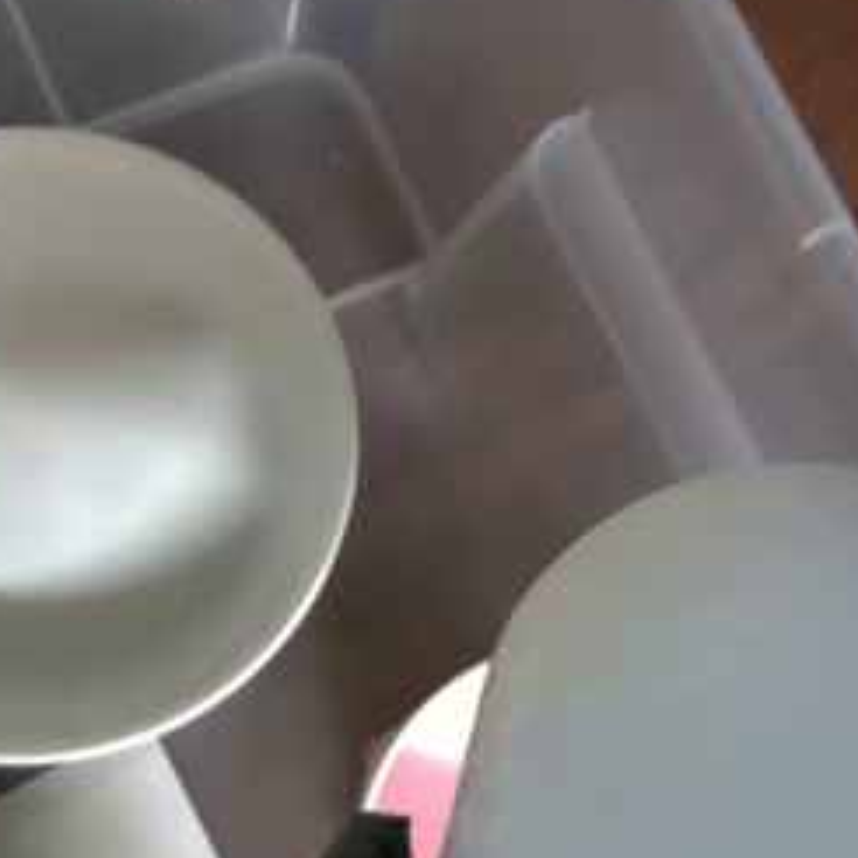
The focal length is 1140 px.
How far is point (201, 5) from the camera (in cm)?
27.5
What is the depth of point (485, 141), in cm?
25.3
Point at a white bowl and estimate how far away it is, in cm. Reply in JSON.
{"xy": [22, 443], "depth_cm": 25.9}
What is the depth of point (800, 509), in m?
0.107
